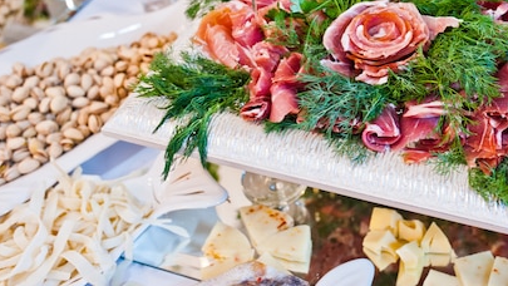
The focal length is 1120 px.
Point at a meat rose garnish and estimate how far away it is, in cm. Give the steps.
Position in the image: (379, 39)
Edges: (321, 62), (458, 19)
Size in the image = √((458 − 321)² + (62 − 19)²) = 144 px
Physical size ≈ 10.8 cm
Depth = focal length × physical size ÷ size in the image = 1120 × 10.8 ÷ 144 = 84.0 cm
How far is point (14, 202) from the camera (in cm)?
97.4
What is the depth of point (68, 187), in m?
0.98
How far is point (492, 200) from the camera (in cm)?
80.3
